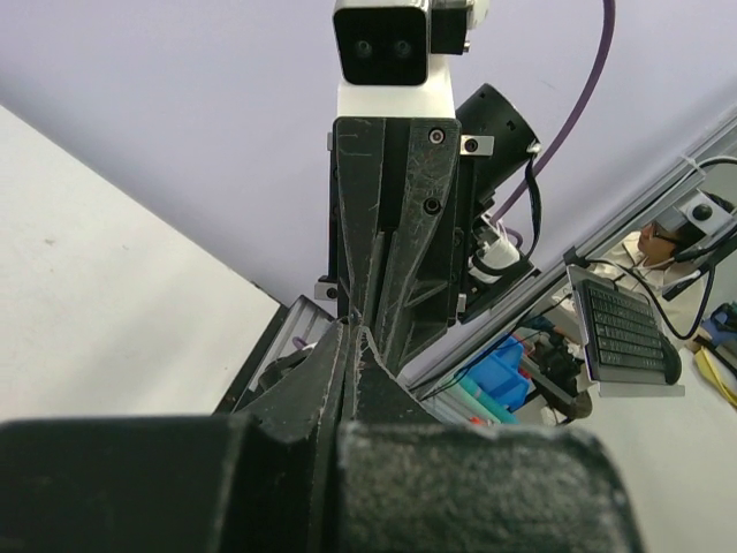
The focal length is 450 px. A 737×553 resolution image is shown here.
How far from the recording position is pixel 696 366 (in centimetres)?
233.9

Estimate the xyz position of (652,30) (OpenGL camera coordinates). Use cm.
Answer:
(36.4, 31.9, -56.8)

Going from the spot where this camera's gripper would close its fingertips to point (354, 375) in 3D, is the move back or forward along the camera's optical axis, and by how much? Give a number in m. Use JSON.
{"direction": "back", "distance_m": 0.051}

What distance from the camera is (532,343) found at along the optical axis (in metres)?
1.49

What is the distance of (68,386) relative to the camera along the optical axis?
508 mm

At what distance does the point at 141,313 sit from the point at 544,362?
1195 millimetres

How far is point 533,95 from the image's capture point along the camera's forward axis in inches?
24.78

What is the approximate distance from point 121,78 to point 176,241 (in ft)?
0.89

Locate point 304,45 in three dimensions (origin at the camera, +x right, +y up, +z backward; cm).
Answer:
(-8.9, 34.2, -65.1)

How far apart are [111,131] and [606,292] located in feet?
2.82

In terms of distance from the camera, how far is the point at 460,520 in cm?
2.9

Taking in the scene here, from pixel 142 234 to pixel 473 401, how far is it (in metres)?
0.75

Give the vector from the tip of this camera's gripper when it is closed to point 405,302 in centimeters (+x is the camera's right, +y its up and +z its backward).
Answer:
(2.1, 0.9, -3.2)

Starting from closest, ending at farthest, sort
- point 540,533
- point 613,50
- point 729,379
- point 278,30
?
point 540,533 < point 613,50 < point 278,30 < point 729,379

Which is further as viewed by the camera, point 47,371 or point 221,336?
point 221,336

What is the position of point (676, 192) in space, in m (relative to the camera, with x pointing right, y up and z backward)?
(0.432, 0.123, -0.623)

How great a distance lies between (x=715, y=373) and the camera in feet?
7.30

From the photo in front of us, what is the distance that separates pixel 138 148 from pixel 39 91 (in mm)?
184

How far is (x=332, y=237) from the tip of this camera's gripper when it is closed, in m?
0.10

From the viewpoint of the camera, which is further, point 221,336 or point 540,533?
point 221,336

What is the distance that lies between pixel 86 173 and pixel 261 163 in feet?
0.96

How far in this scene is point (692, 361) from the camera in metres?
2.38

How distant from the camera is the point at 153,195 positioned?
0.81 m

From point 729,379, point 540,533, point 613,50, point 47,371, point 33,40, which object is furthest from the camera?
point 729,379

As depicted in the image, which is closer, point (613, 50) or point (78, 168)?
point (613, 50)

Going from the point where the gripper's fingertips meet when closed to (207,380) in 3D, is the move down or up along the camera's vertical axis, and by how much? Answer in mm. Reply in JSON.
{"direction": "down", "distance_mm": 120}

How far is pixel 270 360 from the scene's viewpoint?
721 millimetres
